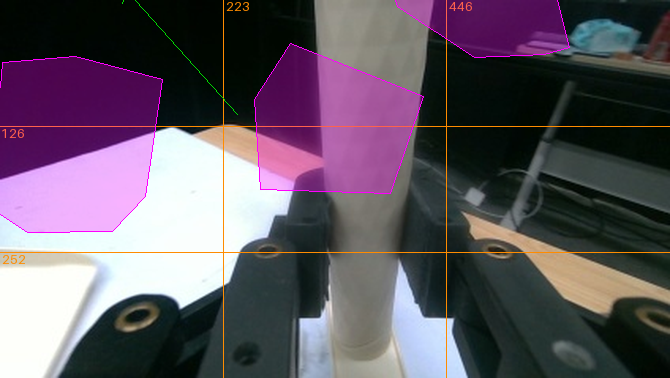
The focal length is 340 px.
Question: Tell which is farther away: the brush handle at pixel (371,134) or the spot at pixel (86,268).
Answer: The spot at pixel (86,268).

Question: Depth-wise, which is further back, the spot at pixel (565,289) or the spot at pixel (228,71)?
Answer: The spot at pixel (228,71).

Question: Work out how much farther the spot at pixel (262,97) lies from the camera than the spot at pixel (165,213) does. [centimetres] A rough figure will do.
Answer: 113 centimetres.

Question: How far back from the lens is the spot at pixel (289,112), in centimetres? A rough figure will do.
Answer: 141 centimetres.

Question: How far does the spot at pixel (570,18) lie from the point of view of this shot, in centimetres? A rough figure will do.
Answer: 128 centimetres.

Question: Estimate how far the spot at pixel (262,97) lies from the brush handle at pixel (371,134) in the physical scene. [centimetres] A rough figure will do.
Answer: 145 centimetres.

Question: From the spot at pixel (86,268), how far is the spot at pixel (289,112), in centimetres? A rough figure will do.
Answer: 121 centimetres.

